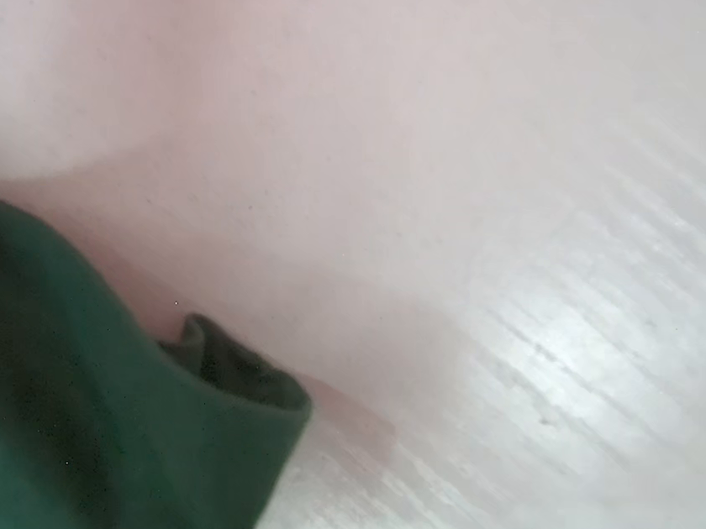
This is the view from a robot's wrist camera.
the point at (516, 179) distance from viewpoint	112 mm
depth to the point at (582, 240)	114 mm
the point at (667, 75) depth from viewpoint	110 mm
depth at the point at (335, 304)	117 mm
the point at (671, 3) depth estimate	109 mm
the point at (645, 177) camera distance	112 mm
